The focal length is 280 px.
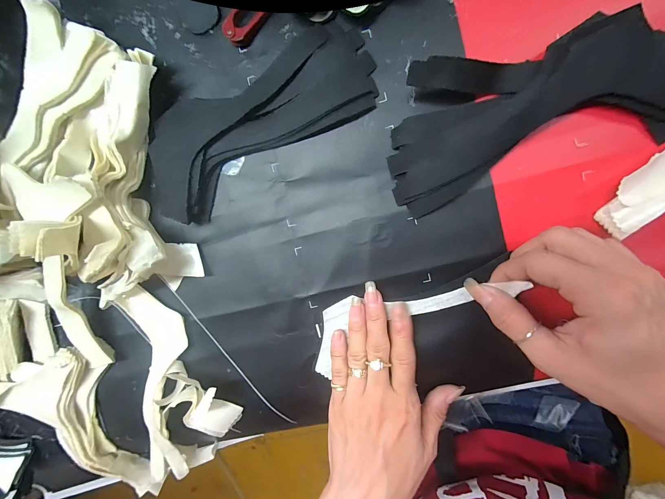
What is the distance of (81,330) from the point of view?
25.5 cm

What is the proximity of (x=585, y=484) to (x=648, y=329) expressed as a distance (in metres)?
0.23

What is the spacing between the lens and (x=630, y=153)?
19.8cm

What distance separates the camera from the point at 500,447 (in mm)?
296

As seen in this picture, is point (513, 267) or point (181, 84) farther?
point (181, 84)

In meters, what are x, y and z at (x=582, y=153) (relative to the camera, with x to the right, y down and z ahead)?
(0.178, -0.068, 0.201)

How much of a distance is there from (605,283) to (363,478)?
195mm

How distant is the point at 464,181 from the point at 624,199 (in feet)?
0.33

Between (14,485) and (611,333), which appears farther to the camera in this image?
(14,485)

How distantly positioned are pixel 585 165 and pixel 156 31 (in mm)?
344

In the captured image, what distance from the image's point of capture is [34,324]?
10.99 inches

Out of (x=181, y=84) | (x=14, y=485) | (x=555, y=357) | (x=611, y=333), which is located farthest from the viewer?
(x=14, y=485)

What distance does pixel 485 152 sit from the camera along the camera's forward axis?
196 mm

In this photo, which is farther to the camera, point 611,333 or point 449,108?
point 449,108

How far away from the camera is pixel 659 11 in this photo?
0.19m

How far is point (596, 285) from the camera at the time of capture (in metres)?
0.15

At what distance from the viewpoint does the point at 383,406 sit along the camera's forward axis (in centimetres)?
21.0

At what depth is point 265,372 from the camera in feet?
0.83

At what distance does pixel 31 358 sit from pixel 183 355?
0.16 meters

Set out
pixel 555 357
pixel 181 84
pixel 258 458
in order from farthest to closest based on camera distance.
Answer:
1. pixel 258 458
2. pixel 181 84
3. pixel 555 357

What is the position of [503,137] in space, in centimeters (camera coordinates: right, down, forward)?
(11.8, -7.7, 19.6)

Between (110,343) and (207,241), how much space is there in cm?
14.4

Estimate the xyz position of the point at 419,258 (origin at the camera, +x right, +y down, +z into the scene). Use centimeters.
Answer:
(7.0, 0.7, 22.6)
